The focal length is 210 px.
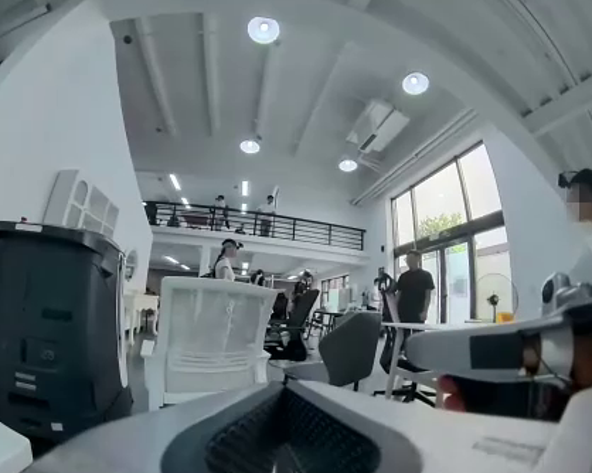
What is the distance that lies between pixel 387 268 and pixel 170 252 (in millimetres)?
6053

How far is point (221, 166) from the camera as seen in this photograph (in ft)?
19.682

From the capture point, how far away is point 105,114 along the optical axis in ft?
6.281

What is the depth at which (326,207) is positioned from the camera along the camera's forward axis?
6567 millimetres

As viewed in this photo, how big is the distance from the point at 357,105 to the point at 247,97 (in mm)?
2619

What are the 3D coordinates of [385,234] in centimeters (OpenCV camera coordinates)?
(247.1, -9.9, 574.9)

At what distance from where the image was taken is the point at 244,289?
0.724m

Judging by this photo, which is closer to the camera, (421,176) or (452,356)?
(452,356)

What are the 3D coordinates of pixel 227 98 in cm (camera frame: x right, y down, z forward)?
(-163.1, -352.7, 487.0)

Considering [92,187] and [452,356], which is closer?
[452,356]

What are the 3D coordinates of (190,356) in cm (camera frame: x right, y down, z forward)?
(-38.5, 43.1, 64.3)

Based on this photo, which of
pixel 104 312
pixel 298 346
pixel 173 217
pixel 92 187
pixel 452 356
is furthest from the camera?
pixel 173 217

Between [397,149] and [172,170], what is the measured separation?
613.2 cm

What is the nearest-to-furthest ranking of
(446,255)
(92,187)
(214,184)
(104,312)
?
1. (104,312)
2. (92,187)
3. (446,255)
4. (214,184)

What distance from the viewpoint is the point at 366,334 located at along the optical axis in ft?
3.231

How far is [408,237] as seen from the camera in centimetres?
535.6

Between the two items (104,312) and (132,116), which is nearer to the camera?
(104,312)

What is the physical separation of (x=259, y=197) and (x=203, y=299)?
633.7 centimetres

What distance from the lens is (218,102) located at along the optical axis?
4.971 metres

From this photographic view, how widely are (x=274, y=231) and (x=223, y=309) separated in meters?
5.397

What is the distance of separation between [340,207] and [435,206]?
2.734 meters

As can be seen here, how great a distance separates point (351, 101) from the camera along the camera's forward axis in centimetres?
462.2

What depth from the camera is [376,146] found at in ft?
16.477
